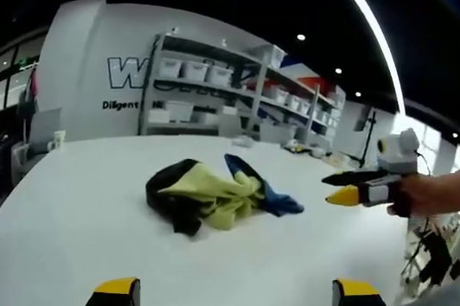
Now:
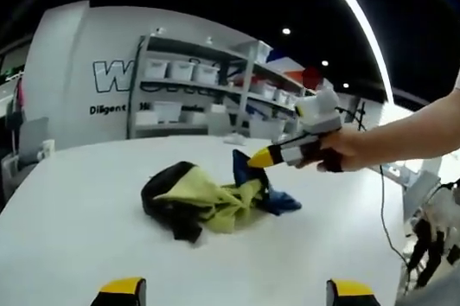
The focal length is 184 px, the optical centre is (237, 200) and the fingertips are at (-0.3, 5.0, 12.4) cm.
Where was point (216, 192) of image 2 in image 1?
[217, 189]
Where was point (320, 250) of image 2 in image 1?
[318, 251]
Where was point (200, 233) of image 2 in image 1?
[199, 228]
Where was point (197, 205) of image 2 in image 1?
[199, 200]
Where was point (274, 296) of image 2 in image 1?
[274, 294]
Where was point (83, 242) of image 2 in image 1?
[85, 228]
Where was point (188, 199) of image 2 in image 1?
[191, 193]
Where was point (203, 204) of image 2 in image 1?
[204, 199]
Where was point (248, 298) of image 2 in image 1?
[247, 294]
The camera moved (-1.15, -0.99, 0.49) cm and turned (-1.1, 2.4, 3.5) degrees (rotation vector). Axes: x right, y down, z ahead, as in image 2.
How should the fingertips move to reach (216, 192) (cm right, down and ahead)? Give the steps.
Same point in image 1: (217, 189)
Lens distortion: small
Corrected for the turn = (217, 189) rotated by (1.1, -2.4, -3.5) degrees = (208, 187)
Disparity in x = 208 - 216 = -8 px, too small to triangulate
Depth by eye: about 29.2 cm
Right of the camera = (x - centre x) * depth / focal length = (216 - 237) * 29.2 / 184 = -3.3 cm
Down from the camera = (y - centre y) * depth / focal length = (192 - 200) * 29.2 / 184 = -1.3 cm
From the fingertips = (right, down, depth) - fingertips = (-3.3, -1.3, 29.2) - (-0.3, 5.0, 12.4) = (-3.0, -6.3, 16.8) cm
Between the fingers? no
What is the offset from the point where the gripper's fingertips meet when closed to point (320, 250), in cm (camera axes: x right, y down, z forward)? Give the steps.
Same point in image 1: (318, 251)
Lens distortion: too large to triangulate
Depth by eye: about 30.0 cm
Right of the camera: about 15.1 cm
Down from the camera: about 9.1 cm
From the fingertips = (right, down, depth) - fingertips = (15.1, 9.1, 30.0) - (-0.3, 5.0, 12.4) = (15.4, 4.1, 17.6) cm
Between the fingers? no
